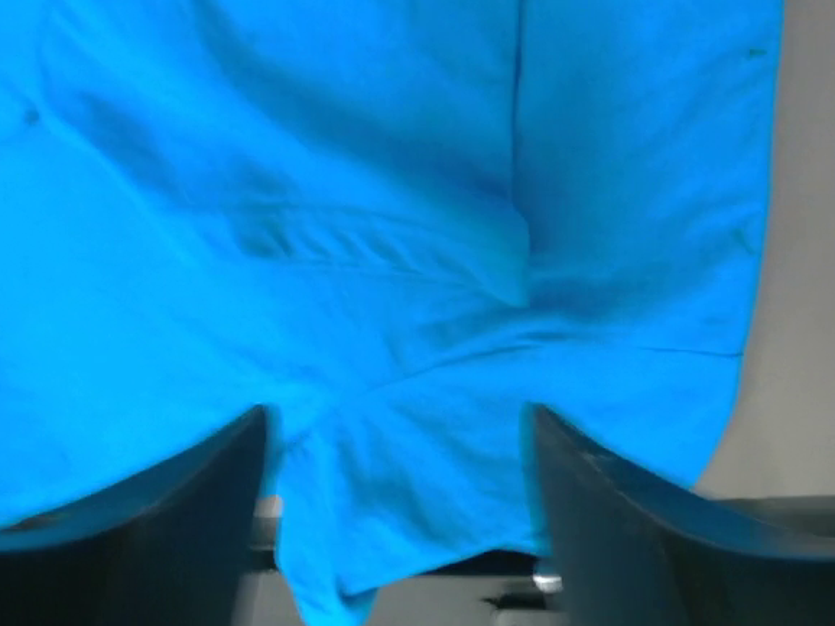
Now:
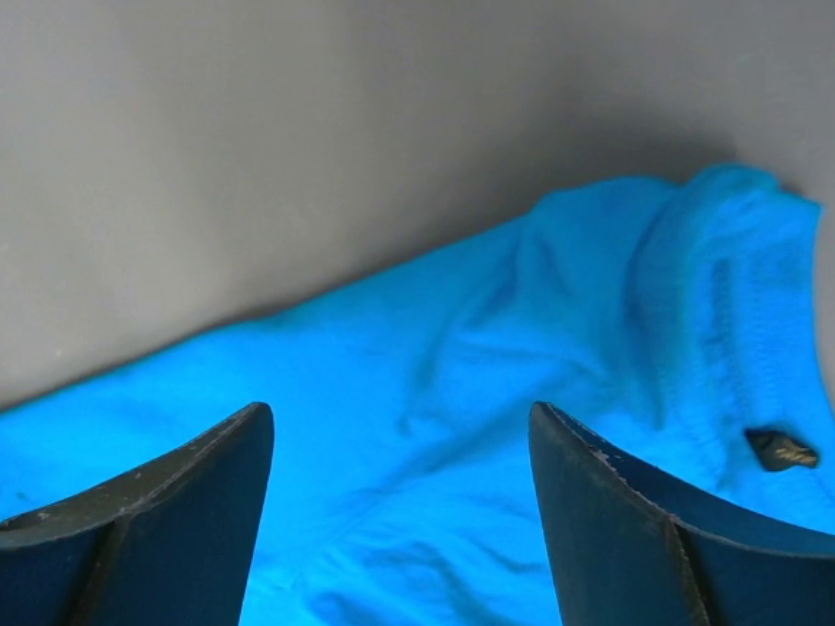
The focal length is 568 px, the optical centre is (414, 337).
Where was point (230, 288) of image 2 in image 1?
out of view
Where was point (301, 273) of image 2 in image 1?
out of view
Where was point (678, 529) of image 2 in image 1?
on the gripper
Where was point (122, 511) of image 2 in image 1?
on the gripper
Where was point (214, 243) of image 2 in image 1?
out of view
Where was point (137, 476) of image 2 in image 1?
on the gripper
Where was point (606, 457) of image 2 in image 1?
on the gripper
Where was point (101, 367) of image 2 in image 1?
out of view
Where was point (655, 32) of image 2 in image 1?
out of view
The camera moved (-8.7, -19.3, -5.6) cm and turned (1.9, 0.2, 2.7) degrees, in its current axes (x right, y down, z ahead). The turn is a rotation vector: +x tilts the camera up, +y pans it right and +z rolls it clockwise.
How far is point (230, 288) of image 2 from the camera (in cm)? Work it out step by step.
Same point in image 1: out of view, so can't triangulate
Depth by eye: about 20.7 cm
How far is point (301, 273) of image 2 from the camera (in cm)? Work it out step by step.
Same point in image 1: out of view, so can't triangulate
Depth by eye: about 19.5 cm
